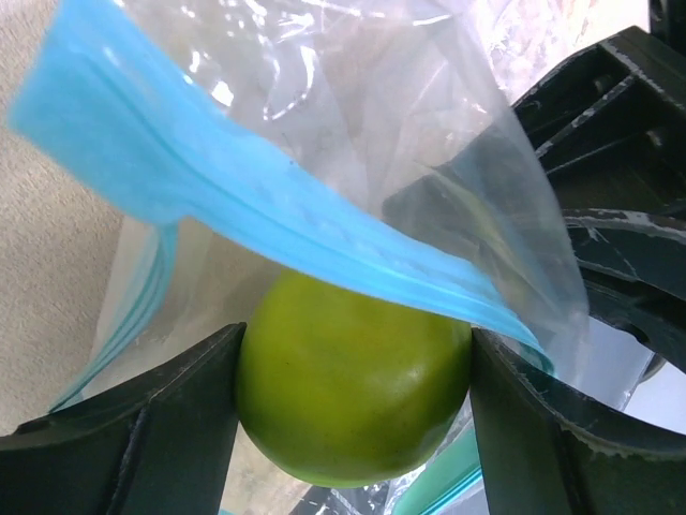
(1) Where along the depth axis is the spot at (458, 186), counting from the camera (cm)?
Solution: About 13.7 centimeters.
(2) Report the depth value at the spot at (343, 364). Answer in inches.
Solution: I'd estimate 4.4 inches.
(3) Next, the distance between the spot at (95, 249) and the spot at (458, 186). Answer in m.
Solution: roughly 0.105 meters
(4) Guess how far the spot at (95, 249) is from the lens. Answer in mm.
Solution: The camera is 133 millimeters from the spot at (95, 249).
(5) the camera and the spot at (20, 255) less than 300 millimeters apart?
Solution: Yes.
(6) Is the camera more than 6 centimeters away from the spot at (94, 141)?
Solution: Yes.
